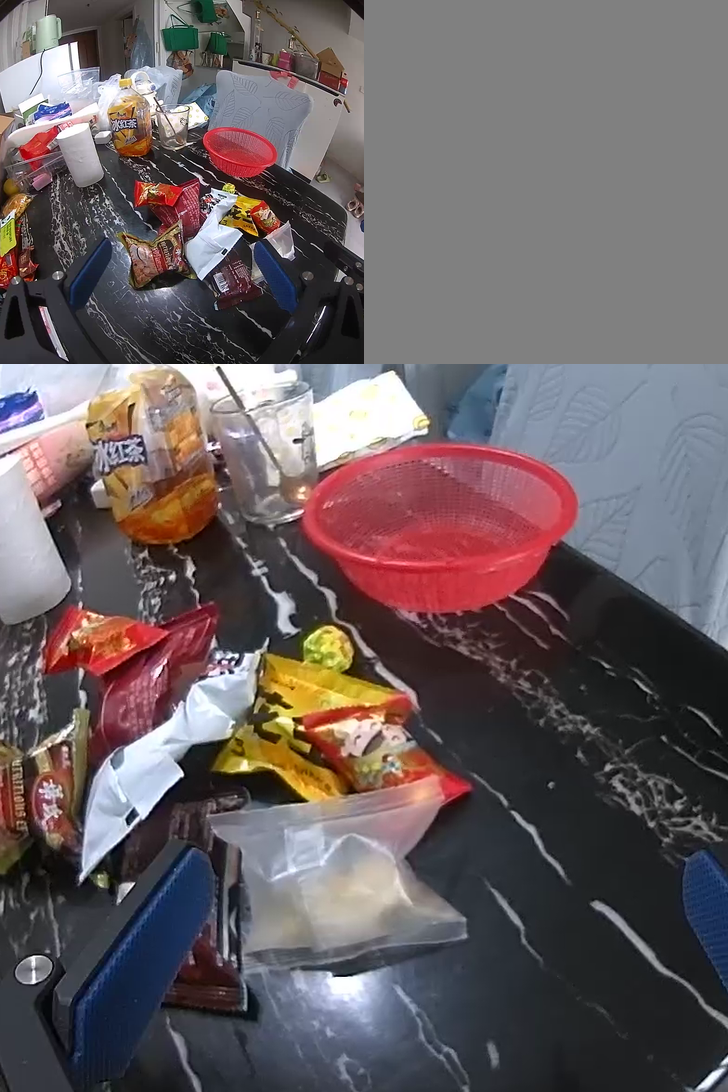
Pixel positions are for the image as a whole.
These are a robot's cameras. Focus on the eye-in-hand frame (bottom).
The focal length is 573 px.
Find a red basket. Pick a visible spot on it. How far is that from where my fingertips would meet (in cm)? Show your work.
Where the fingertips would meet: at (453, 837), depth ≈ 12.9 cm
Red basket: at (443, 523), depth ≈ 43.9 cm
Ahead = object depth - fingertip depth = 43.9 - 12.9 = 31.0 cm
Right of the fingertips ≈ -0.6 cm
Down from the fingertips ≈ -15.9 cm
Straight-line distance = √(ahead² + right² + down²) = √(31.0² + (-0.6)² + (-15.9)²) = 34.8 cm
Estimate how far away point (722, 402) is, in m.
0.501
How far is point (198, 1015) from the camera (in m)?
0.187
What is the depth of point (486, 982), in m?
0.201
